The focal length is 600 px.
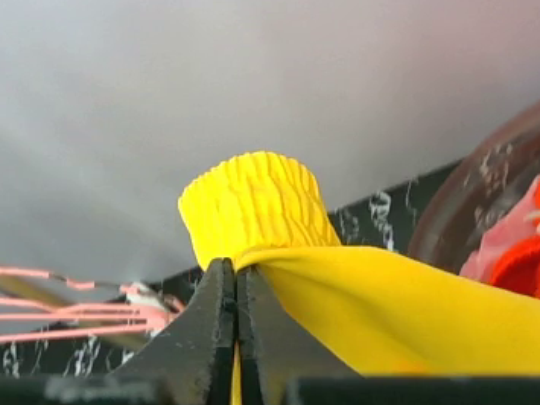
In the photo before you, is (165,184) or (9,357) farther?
(9,357)

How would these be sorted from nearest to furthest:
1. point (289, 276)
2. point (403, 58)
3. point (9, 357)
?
point (289, 276), point (403, 58), point (9, 357)

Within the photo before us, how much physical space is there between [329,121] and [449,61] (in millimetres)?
134

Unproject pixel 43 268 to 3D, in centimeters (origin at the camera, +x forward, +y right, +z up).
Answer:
(77.9, -30.2, -8.8)

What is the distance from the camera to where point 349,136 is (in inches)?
26.33

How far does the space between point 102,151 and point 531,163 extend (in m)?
0.442

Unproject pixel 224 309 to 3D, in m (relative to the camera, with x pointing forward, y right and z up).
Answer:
(0.110, -0.009, -0.020)

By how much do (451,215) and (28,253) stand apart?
509 mm

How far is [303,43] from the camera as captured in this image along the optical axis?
547 mm

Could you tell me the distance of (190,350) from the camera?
90mm

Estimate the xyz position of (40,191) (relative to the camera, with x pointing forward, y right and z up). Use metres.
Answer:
(0.648, -0.255, 0.013)

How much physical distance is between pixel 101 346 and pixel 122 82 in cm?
44.8

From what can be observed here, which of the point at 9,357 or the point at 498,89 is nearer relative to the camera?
the point at 498,89

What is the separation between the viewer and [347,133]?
0.663m

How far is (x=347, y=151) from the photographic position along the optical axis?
2.261 ft

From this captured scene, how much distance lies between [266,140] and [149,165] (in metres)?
0.131

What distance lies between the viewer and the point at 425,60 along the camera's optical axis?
593mm

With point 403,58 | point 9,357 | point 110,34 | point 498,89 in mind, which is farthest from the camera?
point 9,357

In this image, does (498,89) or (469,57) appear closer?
(469,57)

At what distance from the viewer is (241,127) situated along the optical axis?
0.623 m

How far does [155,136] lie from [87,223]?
17.1 centimetres

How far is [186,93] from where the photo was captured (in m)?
0.572

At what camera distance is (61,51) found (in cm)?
50.4
